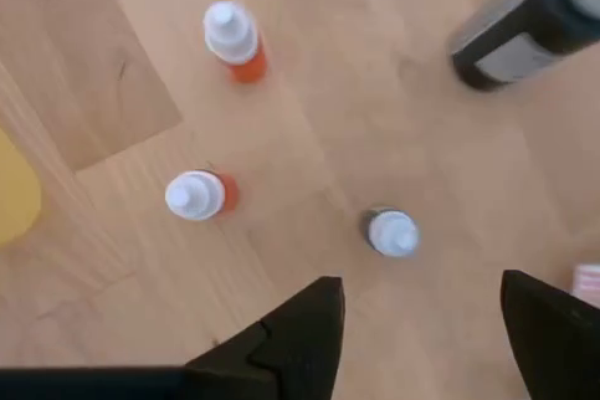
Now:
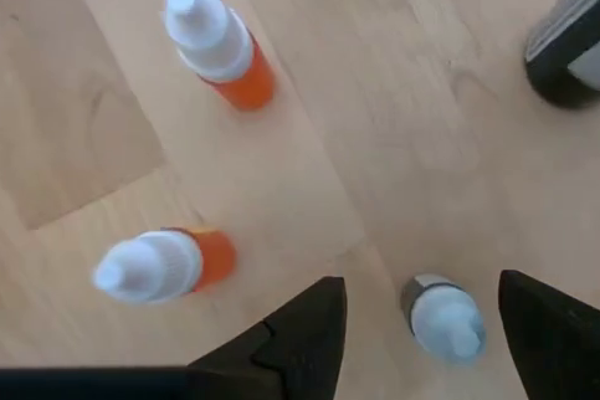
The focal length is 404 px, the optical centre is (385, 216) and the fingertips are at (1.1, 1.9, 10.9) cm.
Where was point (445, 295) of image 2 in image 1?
[391, 215]
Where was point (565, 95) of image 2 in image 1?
[477, 81]
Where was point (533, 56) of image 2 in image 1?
[454, 52]
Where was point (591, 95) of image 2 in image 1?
[493, 83]
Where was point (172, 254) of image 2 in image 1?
[211, 187]
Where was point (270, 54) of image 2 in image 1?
[261, 38]
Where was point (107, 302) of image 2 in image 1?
[141, 229]
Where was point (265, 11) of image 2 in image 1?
[255, 4]
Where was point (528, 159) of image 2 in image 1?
[451, 126]
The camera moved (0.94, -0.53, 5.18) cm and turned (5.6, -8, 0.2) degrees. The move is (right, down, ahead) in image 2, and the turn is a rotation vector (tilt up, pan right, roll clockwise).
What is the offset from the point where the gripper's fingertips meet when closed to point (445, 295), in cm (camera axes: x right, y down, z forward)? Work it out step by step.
Match in image 1: (391, 215)
Lens distortion: small
Without the rotation = (391, 215) rotated by (-5.6, 8, -0.2) degrees = (448, 255)
Parallax in y = 255 - 295 = -40 px
Pixels from centre = 255 - 216 = 39 px
Depth = (focal length * move down - pixels from centre * move ahead) / parallax = (404 * (-0.53) - 39 * 5.18) / (-40) = (-214.12 - 202.02) / (-40) = -416.14 / (-40) = 10.4 cm
Right of the camera = (x - centre x) * depth / focal length = (445 - 385) * 10.4 / 404 = 1.5 cm
Down from the camera = (y - centre y) * depth / focal length = (295 - 216) * 10.4 / 404 = 2.0 cm
From the fingertips = (right, down, depth) - fingertips = (1.5, 2.0, 10.4) - (1.1, 1.9, 10.9) = (0.4, 0.1, -0.5) cm
Would closing now pinch that exact spot? yes
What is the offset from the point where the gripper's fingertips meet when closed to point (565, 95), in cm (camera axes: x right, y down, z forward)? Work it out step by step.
Match in image 1: (477, 81)
Lens distortion: small
Without the rotation = (477, 81) rotated by (-5.6, 8, -0.2) degrees = (535, 119)
Parallax in x = 535 - 565 = -30 px
Pixels from centre = 535 - 385 = 150 px
Depth = (focal length * move right - pixels from centre * move ahead) / parallax = (404 * 0.94 - 150 * 5.18) / (-30) = (379.76 - 777) / (-30) = -397.24 / (-30) = 13.2 cm
Right of the camera = (x - centre x) * depth / focal length = (565 - 385) * 13.2 / 404 = 5.9 cm
Down from the camera = (y - centre y) * depth / focal length = (95 - 216) * 13.2 / 404 = -4.0 cm
From the fingertips = (right, down, depth) - fingertips = (5.9, -4.0, 13.2) - (1.1, 1.9, 10.9) = (4.8, -5.9, 2.3) cm
Would closing now pinch that exact spot? no
